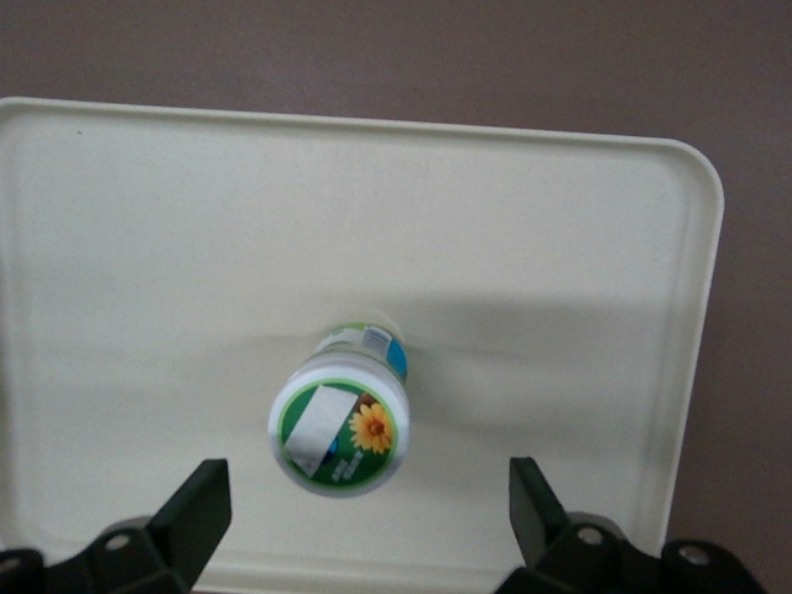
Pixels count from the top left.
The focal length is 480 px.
Question: Which one are the fingertips closer to: the cream tray near column 149, row 223 or the green gum near column 340, row 423?
Answer: the green gum

